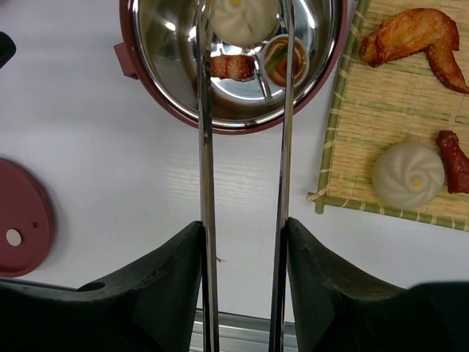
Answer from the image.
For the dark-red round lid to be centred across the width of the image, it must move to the right.
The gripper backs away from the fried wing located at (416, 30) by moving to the left.
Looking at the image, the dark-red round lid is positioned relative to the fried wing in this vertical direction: down.
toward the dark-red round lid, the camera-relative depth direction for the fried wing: farther
